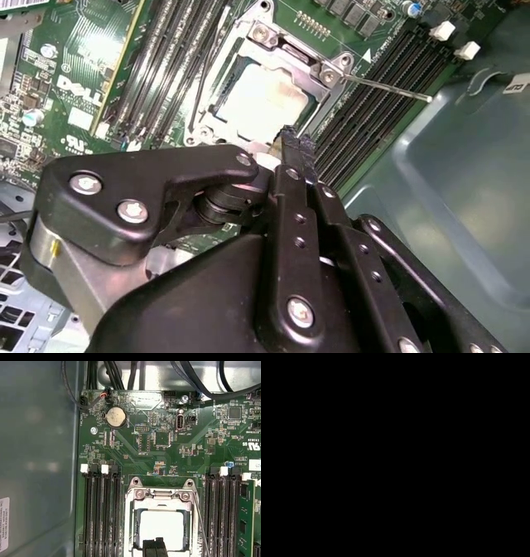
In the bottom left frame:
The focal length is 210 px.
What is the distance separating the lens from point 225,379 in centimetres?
21.7

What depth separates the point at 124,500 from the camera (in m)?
0.219

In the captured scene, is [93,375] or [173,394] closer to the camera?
[173,394]

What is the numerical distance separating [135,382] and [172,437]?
0.078 m

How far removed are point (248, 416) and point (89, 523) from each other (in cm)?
19.8

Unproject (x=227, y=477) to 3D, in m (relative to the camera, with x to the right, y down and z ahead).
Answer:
(0.096, 0.019, 0.203)

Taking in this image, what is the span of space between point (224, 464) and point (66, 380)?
0.172 metres

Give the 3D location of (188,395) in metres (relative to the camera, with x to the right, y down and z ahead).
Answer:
(0.060, -0.066, 0.217)

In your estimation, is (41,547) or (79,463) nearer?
(41,547)

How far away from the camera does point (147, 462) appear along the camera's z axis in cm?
21.9

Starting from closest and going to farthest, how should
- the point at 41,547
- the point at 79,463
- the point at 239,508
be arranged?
the point at 41,547 < the point at 239,508 < the point at 79,463

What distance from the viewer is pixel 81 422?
0.228 meters

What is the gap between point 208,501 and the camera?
20.8 cm

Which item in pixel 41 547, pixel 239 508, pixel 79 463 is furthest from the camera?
pixel 79 463

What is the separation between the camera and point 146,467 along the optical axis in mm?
219

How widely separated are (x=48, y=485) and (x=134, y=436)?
9.7 cm

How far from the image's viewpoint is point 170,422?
0.218 meters

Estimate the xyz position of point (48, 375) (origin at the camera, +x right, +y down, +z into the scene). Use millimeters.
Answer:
(-63, -64, 166)

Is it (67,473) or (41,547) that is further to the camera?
(67,473)

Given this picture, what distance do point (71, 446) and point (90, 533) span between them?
92mm

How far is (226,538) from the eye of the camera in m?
0.204

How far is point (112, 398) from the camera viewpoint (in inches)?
8.83
